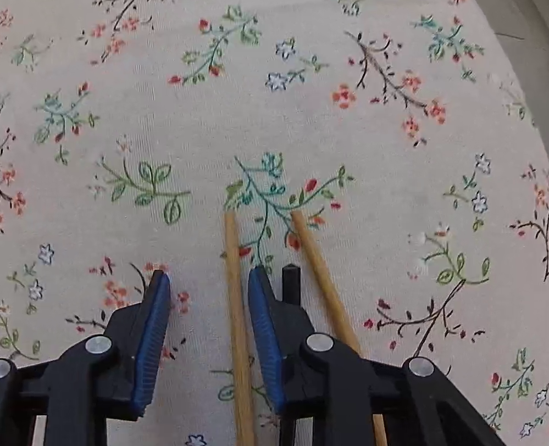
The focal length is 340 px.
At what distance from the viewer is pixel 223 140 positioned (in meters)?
0.134

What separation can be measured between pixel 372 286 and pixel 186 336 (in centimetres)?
7.4

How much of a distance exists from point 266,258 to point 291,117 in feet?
0.191

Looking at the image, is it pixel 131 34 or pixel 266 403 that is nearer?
pixel 266 403

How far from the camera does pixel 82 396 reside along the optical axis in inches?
2.26

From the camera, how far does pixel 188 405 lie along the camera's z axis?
0.119m

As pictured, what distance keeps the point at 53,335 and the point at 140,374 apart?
82 millimetres

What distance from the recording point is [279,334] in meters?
0.084

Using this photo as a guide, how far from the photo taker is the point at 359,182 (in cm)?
13.2

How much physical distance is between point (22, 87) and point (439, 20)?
23.5 centimetres

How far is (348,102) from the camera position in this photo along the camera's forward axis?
0.448 ft

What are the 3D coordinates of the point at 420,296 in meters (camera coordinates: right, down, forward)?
(0.060, 0.030, 0.126)

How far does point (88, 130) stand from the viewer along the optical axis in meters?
0.134

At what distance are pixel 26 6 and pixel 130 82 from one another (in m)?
0.123

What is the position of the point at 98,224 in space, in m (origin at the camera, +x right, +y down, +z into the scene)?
(-0.073, 0.002, 0.129)

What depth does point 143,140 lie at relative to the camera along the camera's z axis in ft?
0.438

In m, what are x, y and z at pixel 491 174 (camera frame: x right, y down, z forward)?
(0.102, -0.019, 0.133)

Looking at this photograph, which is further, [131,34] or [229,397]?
[131,34]

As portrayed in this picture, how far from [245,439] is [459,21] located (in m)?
0.228

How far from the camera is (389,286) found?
0.127m
